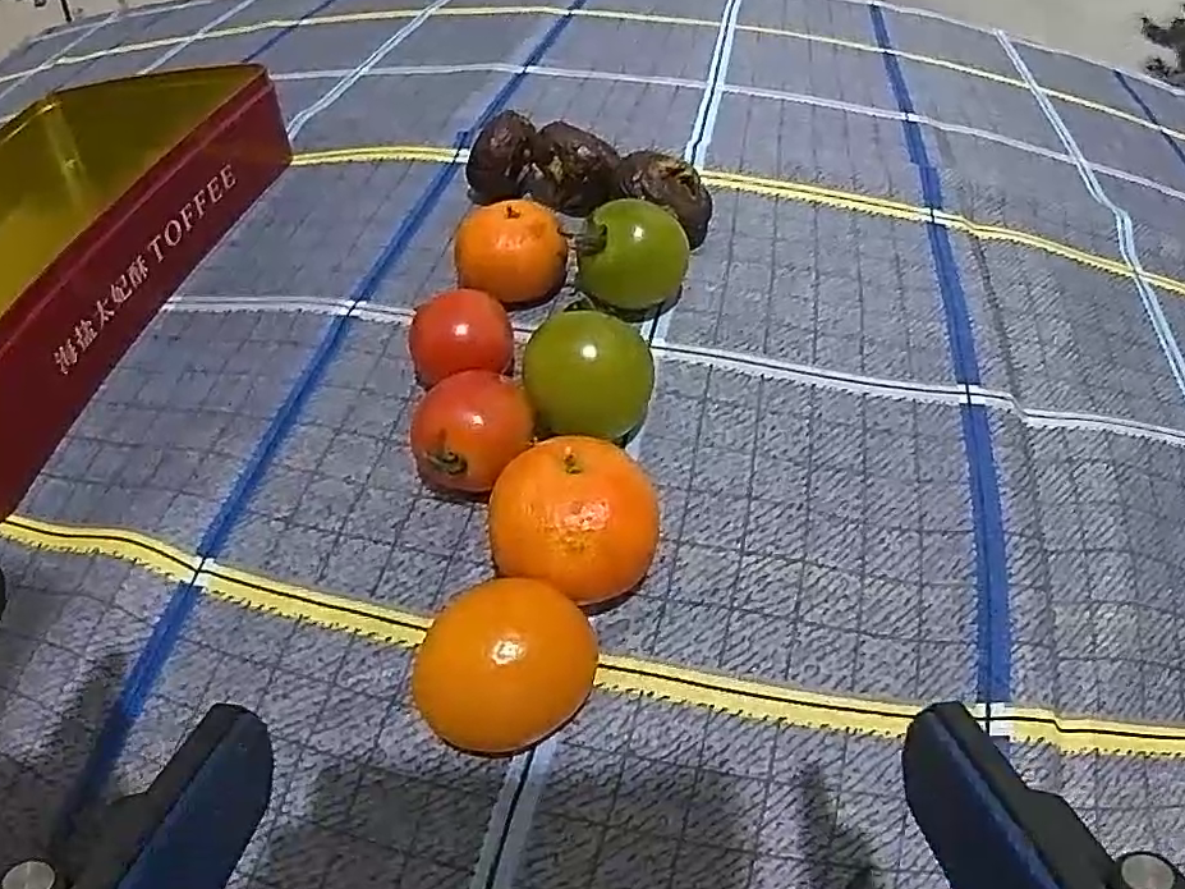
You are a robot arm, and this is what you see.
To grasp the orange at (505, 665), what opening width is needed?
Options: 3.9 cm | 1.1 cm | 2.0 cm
3.9 cm
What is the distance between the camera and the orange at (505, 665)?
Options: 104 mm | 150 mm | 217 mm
150 mm
